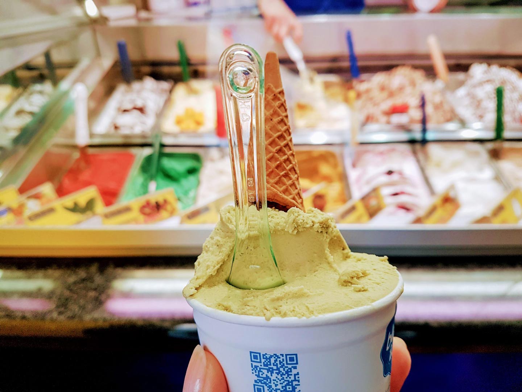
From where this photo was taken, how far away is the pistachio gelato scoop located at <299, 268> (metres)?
0.261 m
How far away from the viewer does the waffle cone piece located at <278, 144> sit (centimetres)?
27.0 cm
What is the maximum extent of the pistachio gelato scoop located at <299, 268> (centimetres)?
7.4 cm
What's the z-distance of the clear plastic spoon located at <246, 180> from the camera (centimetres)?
24.9 cm
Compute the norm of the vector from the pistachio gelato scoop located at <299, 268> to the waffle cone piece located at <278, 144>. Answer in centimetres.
4.8 cm
